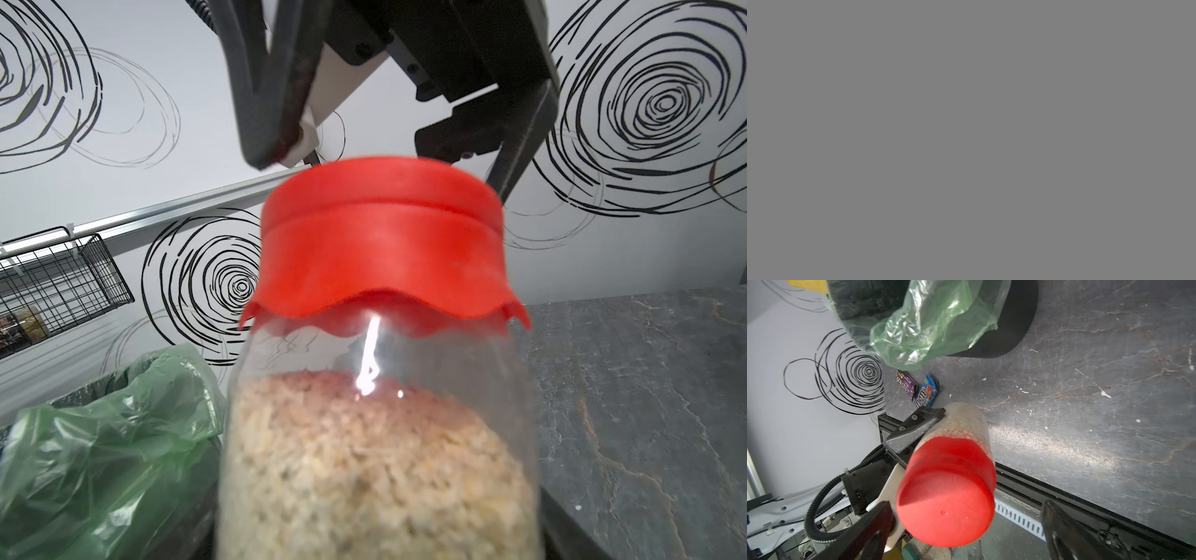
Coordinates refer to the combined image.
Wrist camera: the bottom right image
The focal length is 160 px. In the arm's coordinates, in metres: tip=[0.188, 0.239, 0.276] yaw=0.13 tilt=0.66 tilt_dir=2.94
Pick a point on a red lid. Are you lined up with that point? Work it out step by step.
Red lid: at (945, 497)
Where the gripper would land if lowered vertically: (967, 509)
Error right in the picture: about -0.009 m
Error up in the picture: about 0.007 m
Picture right, in the arm's axes = (cos(yaw), sin(yaw)) = (cos(0.13), sin(0.13)) = (0.992, 0.130)
Picture up, in the arm's axes = (-sin(yaw), cos(yaw)) = (-0.130, 0.992)
Move = error right * picture right + error up * picture up = -0.009 * (0.992, 0.130) + 0.007 * (-0.130, 0.992) = (-0.010, 0.006) m
New position = tip + move = (0.188, 0.239) + (-0.010, 0.006) = (0.178, 0.245) m
Length of the move = sqrt((-0.010)^2 + 0.006^2) = 0.012 m
Lined up (within 0.02 m)? 0.012 < 0.02, so yes
